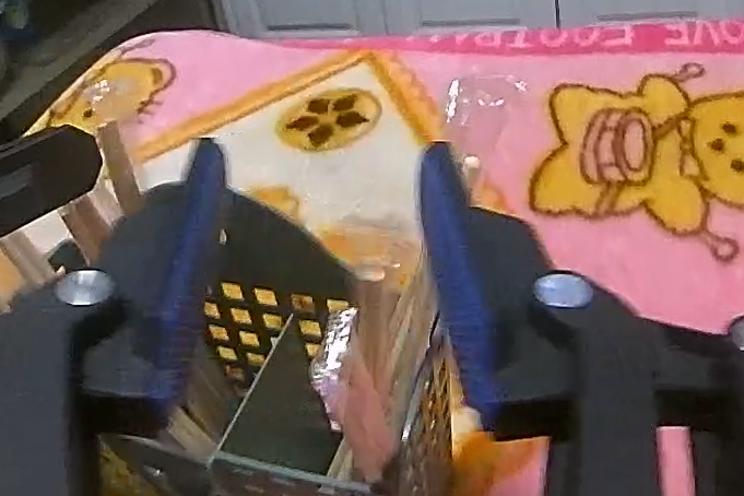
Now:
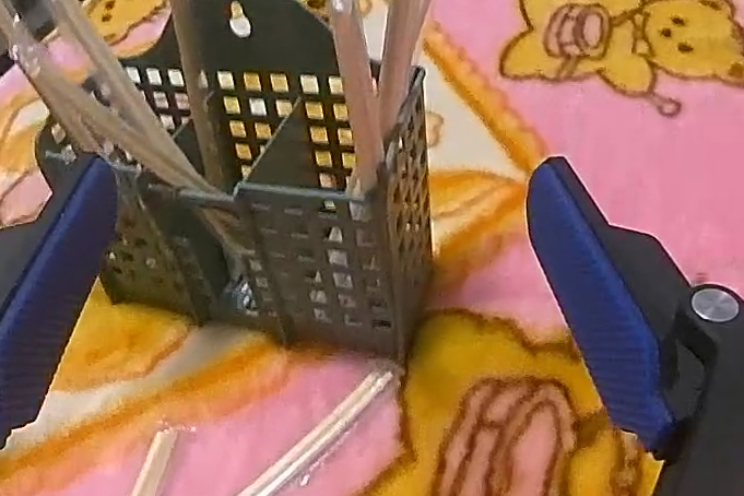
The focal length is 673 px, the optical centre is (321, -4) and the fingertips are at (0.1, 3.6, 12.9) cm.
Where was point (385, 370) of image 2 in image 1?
out of view
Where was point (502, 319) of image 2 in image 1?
out of view
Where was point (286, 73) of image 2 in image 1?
[275, 290]
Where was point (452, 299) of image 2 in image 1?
out of view
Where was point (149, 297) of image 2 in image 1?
out of view
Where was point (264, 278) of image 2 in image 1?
out of view
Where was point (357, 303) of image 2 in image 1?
out of view
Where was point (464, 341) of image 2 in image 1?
out of view
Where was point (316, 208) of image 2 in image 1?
[311, 488]
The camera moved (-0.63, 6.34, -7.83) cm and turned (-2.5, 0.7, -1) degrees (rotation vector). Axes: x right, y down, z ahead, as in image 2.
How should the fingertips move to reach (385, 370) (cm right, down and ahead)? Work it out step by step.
Same point in image 1: out of view, so can't triangulate
Estimated depth ≈ 27.7 cm
Right of the camera ≈ 3.0 cm
Down from the camera ≈ 17.4 cm
From the fingertips = (right, down, depth) − fingertips = (3.0, 17.4, 27.7) − (0.1, 3.6, 12.9) = (2.9, 13.8, 14.8) cm
If I closed now, would that point be between the fingertips? no
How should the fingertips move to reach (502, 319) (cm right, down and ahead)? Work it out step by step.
Same point in image 1: out of view, so can't triangulate
Estimated depth ≈ 27.9 cm
Right of the camera ≈ 8.4 cm
Down from the camera ≈ 15.0 cm
From the fingertips = (right, down, depth) − fingertips = (8.4, 15.0, 27.9) − (0.1, 3.6, 12.9) = (8.3, 11.4, 15.0) cm
If I closed now, would that point be between the fingertips? no
